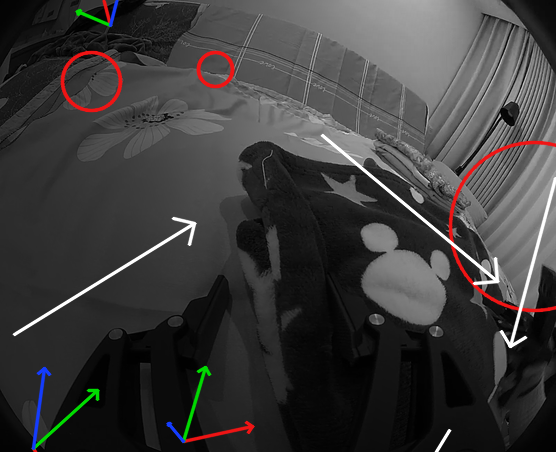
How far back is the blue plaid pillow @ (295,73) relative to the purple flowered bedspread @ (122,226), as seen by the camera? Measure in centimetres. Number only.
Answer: 63
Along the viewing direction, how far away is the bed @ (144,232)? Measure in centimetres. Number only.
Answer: 12
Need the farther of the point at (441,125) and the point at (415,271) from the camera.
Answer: point at (441,125)
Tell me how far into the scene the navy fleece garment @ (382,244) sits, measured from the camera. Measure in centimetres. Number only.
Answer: 13
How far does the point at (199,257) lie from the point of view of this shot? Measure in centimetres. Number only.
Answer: 13
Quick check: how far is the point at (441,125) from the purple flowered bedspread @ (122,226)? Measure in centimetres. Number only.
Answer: 196
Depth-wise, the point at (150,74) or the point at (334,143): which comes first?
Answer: point at (150,74)
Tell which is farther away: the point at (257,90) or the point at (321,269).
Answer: point at (257,90)
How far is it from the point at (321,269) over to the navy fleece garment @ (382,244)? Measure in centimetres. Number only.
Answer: 6
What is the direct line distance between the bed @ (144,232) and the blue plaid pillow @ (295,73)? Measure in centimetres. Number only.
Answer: 93
